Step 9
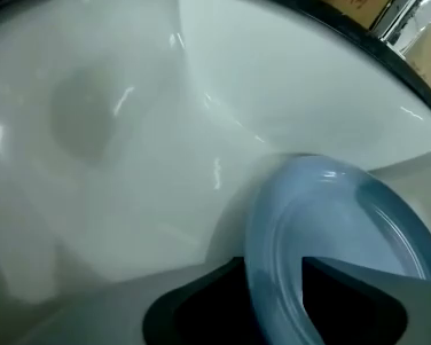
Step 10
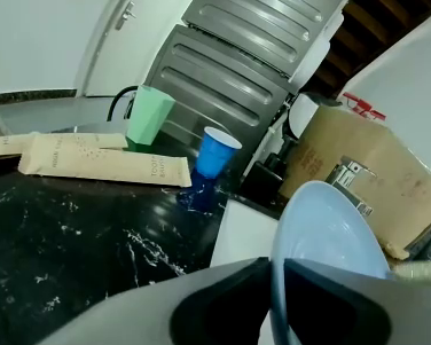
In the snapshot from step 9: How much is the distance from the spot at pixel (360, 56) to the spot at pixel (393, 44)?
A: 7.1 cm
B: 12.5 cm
A
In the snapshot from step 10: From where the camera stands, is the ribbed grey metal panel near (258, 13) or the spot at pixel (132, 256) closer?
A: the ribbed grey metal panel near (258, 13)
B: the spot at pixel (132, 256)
B
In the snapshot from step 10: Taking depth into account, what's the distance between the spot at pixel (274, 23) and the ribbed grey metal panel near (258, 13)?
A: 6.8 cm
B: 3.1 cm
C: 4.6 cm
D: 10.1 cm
A
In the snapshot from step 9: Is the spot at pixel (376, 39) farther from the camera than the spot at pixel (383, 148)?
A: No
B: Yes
A
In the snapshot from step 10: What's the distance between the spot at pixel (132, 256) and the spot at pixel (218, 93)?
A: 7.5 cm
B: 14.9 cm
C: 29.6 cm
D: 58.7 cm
D
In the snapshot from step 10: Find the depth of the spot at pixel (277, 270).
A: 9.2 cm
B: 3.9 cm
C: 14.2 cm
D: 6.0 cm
A
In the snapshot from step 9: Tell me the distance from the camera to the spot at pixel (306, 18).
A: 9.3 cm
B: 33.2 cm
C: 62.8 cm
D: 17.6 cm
A
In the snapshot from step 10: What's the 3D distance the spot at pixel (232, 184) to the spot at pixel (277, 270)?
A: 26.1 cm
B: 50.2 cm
A
